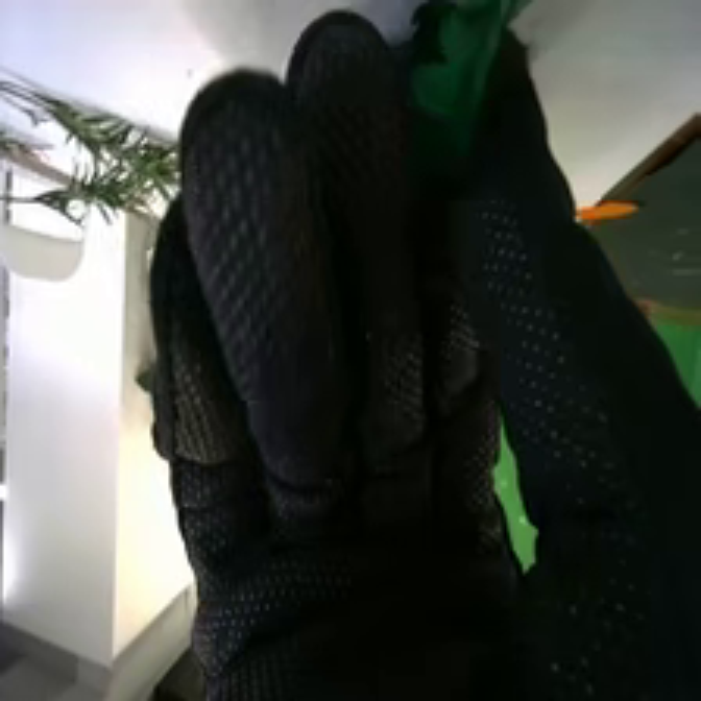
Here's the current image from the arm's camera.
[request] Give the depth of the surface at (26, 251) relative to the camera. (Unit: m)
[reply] That's 2.11 m.
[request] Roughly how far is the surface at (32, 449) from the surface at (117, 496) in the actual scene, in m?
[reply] The distance is about 0.73 m.
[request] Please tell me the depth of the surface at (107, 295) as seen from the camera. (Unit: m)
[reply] Depth: 2.57 m.
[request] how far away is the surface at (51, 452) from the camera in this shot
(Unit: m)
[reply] I'd estimate 2.63 m.
